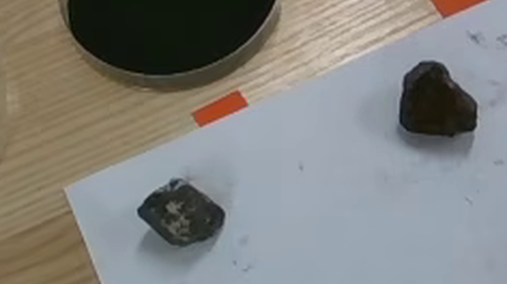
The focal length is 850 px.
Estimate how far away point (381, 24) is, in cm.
32.3
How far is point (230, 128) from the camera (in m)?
0.311
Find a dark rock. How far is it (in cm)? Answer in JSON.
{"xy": [432, 108], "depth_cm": 28.8}
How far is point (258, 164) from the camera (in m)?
0.304
